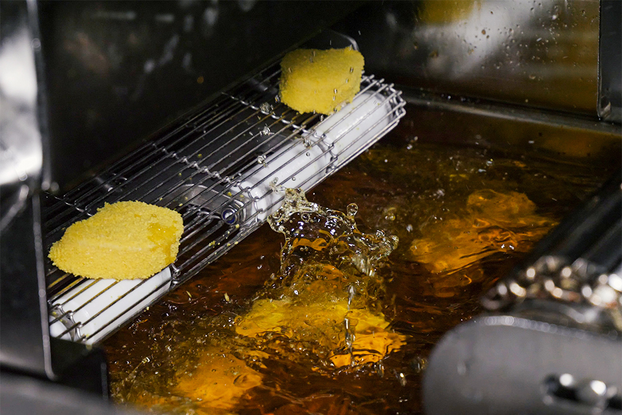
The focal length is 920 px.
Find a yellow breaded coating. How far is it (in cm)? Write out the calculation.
Position in the image: (120, 242)
Opposite edges: (50, 256), (182, 229)
Size in the image = sqrt((182 - 50)**2 + (256 - 229)**2) = 135 px
Real size ~ 11.0 cm
Distance = focal length * real size / size in the image = 920 * 11.0 / 135 = 75.0 cm
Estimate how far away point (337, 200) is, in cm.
97.5
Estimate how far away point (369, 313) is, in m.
0.841
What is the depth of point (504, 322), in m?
0.556
